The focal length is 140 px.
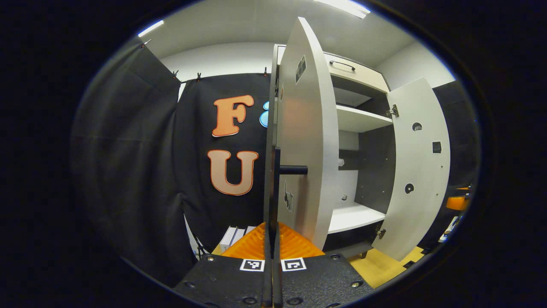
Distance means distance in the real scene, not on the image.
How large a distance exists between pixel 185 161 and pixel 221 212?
16.89 inches

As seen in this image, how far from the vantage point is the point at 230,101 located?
78.2 cm

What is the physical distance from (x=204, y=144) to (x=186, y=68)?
0.867 metres

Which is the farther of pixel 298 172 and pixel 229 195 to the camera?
pixel 229 195

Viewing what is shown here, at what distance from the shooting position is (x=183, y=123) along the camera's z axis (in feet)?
2.499

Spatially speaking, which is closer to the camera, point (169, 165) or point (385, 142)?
point (385, 142)

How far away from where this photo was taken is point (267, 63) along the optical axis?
867 millimetres

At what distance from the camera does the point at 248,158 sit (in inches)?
29.57

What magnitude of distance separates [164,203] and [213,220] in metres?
0.367

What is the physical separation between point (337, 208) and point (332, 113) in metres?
0.568

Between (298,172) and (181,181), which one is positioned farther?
(181,181)

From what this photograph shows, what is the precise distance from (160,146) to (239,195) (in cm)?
63.7

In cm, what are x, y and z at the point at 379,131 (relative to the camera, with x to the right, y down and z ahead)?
(46.9, -11.7, 45.3)

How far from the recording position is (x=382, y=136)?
0.436m

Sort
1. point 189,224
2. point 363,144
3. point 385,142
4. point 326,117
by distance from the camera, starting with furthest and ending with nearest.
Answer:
point 189,224, point 363,144, point 385,142, point 326,117

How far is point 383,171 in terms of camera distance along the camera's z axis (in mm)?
419

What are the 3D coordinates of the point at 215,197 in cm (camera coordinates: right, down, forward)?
(-34.2, 28.5, 73.7)

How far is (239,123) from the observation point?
77.5 cm

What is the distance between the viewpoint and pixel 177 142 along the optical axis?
74.6 cm

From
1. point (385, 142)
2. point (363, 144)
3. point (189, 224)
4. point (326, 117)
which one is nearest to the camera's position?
point (326, 117)

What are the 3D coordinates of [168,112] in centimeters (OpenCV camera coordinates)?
(-72.3, -33.9, 70.4)

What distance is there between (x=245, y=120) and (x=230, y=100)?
7.62 inches

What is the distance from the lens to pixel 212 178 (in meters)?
0.728
